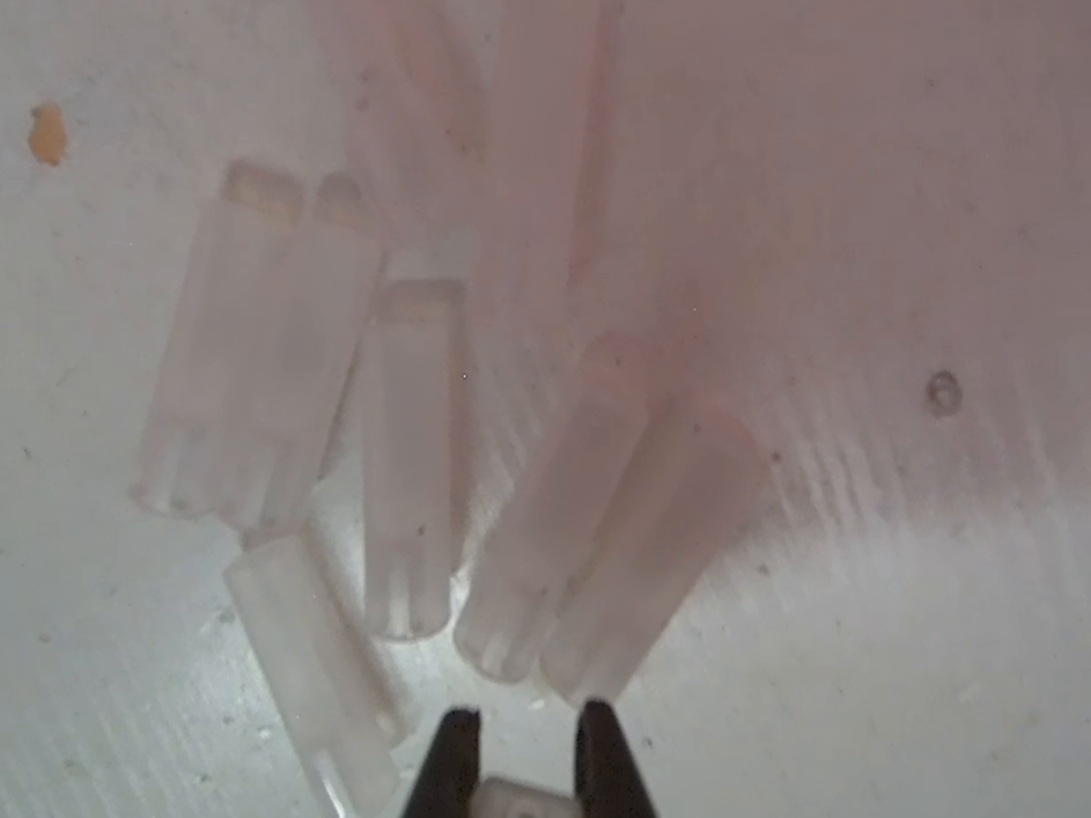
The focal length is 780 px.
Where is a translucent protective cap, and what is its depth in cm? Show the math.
Position in the image: (314, 656)
Edges: (263, 543), (377, 809)
Apparent size = sqrt((377 - 263)**2 + (809 - 543)**2) = 289 px
Actual size ~ 4.9 cm
Depth = focal length * actual size / apparent size = 780 * 4.9 / 289 = 13.2 cm
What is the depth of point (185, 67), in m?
0.11
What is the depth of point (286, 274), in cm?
11.2
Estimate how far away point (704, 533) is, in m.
0.12
